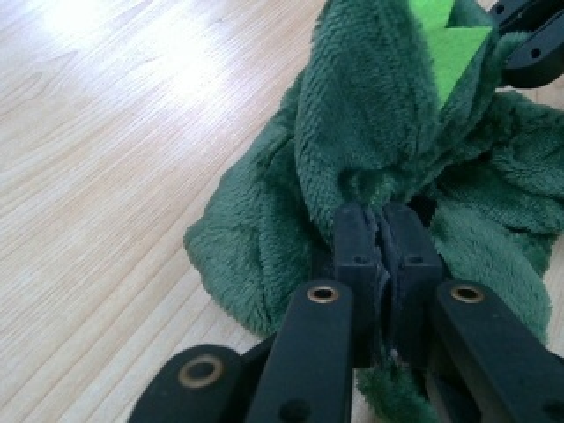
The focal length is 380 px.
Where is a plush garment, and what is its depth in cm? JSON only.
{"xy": [381, 106], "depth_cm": 9.5}
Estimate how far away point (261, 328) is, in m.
0.110
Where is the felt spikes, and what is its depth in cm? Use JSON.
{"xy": [452, 43], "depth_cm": 11.0}
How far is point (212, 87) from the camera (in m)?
0.224
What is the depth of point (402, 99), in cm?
10.7
